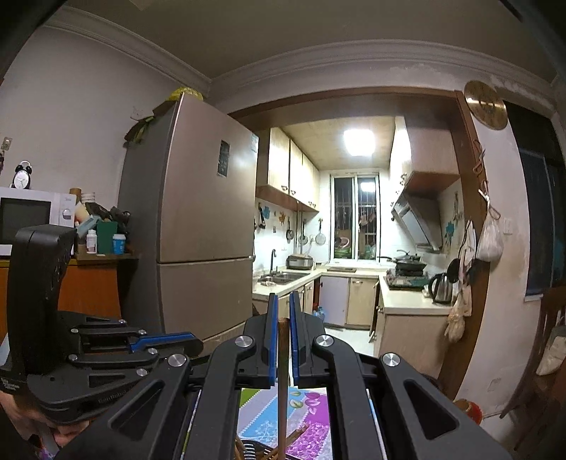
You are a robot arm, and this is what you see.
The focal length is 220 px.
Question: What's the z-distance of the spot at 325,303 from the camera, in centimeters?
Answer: 282.1 cm

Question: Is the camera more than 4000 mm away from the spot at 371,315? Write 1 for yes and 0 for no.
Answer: 0

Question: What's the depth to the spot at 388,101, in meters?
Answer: 1.036 m

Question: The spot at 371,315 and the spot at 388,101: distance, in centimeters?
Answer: 241.6 cm

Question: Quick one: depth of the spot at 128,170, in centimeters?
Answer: 93.0 cm

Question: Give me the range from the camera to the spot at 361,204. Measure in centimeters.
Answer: 319.7 cm

